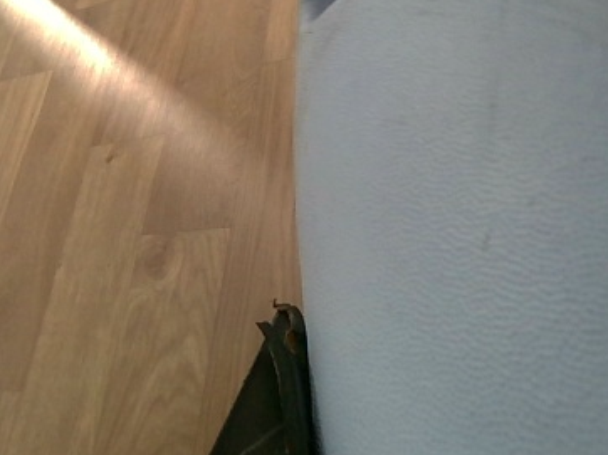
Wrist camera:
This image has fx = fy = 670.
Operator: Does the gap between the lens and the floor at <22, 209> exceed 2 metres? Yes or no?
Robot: no
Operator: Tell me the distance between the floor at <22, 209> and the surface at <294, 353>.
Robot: 0.807 metres
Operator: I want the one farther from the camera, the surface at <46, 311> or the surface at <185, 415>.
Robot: the surface at <46, 311>
